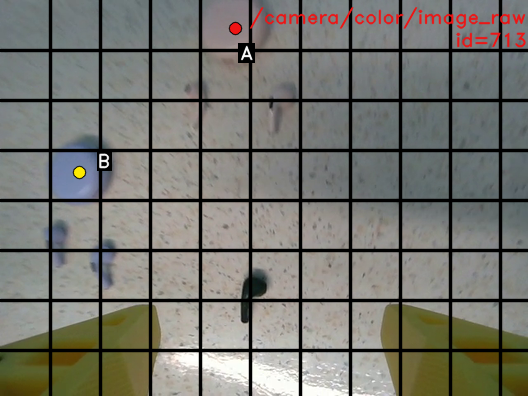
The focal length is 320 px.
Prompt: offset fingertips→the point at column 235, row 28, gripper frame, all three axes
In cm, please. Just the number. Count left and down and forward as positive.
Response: [+2.3, -8.1, +18.2]

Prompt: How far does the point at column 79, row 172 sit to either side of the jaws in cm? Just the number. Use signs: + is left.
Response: +14.2

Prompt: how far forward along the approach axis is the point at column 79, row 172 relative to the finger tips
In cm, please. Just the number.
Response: 15.7

